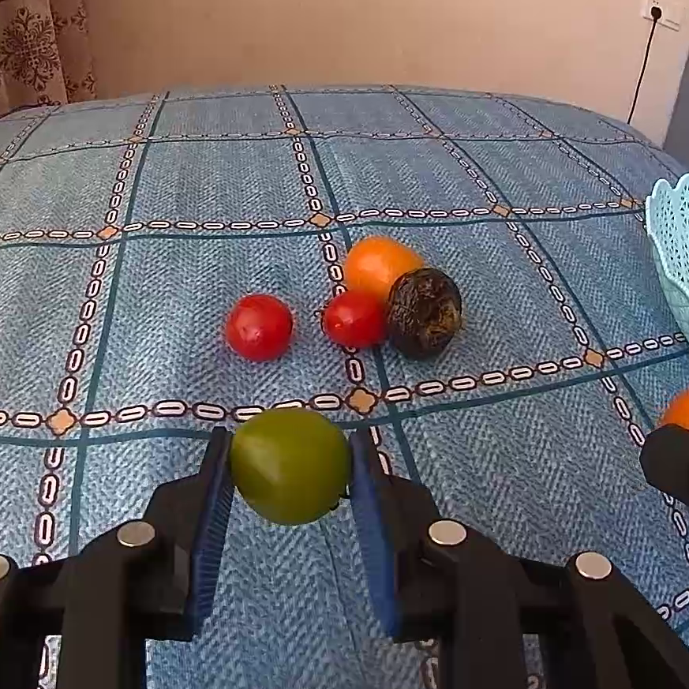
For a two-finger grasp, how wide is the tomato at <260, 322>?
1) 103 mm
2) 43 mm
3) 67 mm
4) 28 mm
4
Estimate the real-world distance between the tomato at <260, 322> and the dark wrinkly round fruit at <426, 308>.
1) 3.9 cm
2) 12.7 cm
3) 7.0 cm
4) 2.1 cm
3
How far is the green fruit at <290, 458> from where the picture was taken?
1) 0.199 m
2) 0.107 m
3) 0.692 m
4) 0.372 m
2
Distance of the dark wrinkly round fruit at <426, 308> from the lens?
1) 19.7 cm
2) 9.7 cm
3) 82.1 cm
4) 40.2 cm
1
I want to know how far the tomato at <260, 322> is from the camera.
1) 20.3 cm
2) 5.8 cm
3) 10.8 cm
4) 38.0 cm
1
